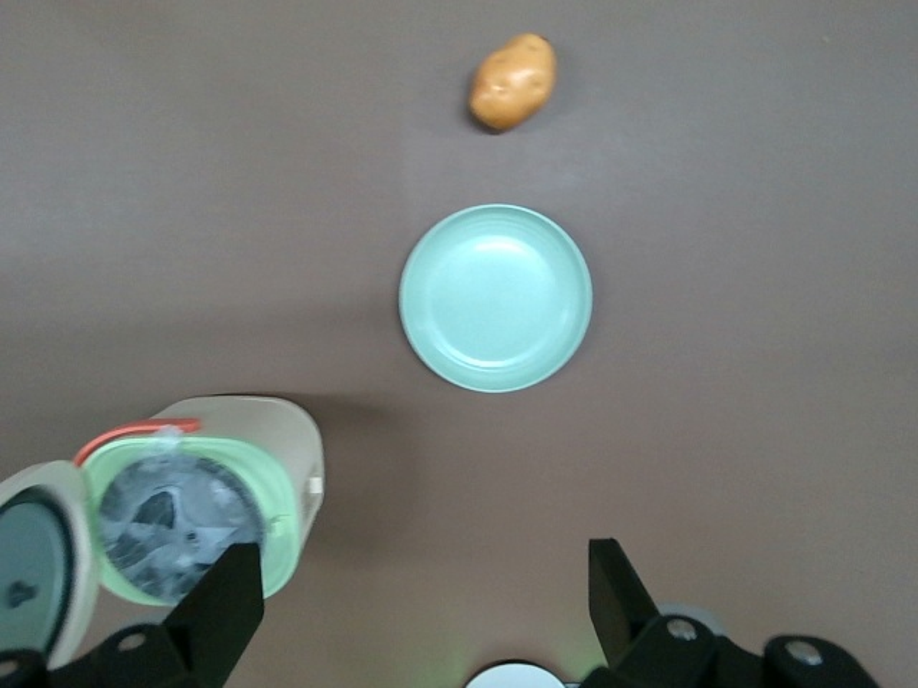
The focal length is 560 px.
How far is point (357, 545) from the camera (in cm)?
66.8
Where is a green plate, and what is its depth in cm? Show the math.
Location: (495, 294)
Edge pixels: (400, 298), (591, 298)
Apparent span = 591 - 400 = 191 px
Actual span: about 20.4 cm
Distance from the camera = focal length * actual span / apparent span = 560 * 20.4 / 191 = 59.8 cm
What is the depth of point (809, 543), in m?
0.681
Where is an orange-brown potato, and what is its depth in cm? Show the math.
Location: (514, 79)
Edge pixels: (472, 112), (554, 54)
Apparent span = sqrt((554 - 472)^2 + (112 - 54)^2) = 100 px
Actual span: about 9.4 cm
Distance from the camera = focal length * actual span / apparent span = 560 * 9.4 / 100 = 52.6 cm
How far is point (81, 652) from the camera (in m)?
0.688
